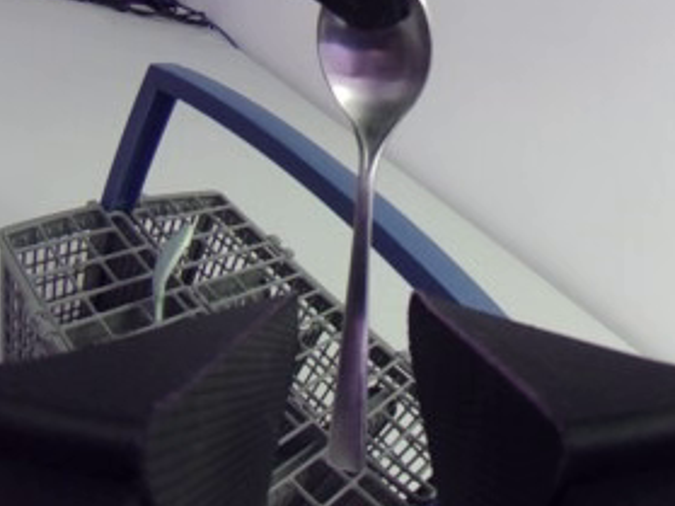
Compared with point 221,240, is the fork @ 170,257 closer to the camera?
Yes.

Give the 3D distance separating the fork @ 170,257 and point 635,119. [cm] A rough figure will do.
Around 62 cm, point to point.

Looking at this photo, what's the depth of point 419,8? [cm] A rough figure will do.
The depth is 12 cm.

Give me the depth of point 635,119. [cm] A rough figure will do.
The depth is 61 cm.

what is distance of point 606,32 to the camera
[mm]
Around 598 mm.

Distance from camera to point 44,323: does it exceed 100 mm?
Yes.

